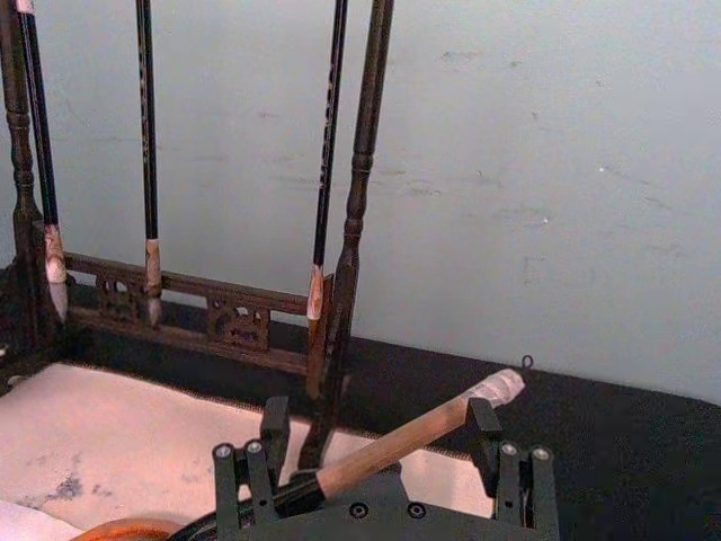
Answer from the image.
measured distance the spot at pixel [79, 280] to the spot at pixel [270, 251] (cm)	25
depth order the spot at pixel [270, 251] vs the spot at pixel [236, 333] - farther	spot at pixel [270, 251]
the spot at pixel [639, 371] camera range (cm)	45
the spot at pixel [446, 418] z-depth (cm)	22
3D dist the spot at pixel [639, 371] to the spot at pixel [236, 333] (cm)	40
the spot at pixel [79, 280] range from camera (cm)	53
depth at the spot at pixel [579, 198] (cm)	40
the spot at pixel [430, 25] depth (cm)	38
